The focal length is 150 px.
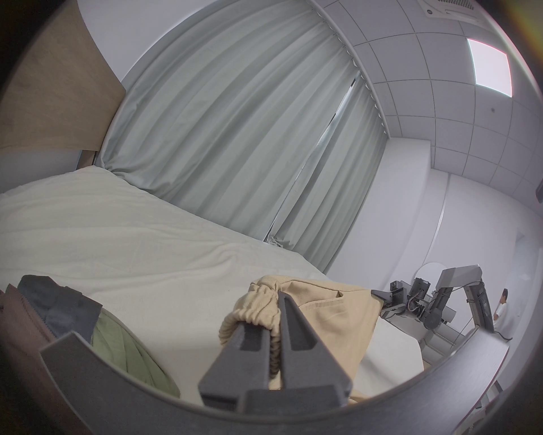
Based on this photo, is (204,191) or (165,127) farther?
(204,191)

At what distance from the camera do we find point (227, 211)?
110.4 cm

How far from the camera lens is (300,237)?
1.711 metres

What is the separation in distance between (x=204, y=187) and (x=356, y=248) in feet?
6.881

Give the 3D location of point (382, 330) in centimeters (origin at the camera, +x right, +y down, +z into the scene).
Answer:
(63.5, 64.3, 57.2)

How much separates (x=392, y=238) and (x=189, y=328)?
2423 mm

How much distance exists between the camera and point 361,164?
175.4 centimetres

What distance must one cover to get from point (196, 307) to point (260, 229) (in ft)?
3.450

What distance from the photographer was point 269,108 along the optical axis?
951 mm

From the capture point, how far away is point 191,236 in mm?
602

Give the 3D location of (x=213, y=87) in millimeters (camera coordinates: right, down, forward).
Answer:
(-377, -845, 721)

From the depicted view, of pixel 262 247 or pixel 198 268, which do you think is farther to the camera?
pixel 262 247

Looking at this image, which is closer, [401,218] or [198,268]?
[198,268]

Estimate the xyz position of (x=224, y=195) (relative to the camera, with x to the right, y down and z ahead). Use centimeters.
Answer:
(-34.4, -16.2, 104.5)

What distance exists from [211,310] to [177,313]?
8.5 centimetres

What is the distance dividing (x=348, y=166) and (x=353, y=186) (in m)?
0.335

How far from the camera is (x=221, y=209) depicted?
1.074 metres

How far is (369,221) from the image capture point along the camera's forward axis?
1.959 m

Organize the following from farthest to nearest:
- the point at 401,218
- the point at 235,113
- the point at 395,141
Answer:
the point at 395,141, the point at 401,218, the point at 235,113

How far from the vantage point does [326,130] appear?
1334mm

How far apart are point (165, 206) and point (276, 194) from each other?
85.5 centimetres

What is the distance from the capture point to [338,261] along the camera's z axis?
2050 mm

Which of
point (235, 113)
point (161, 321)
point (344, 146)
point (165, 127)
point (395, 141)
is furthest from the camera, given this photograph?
point (395, 141)
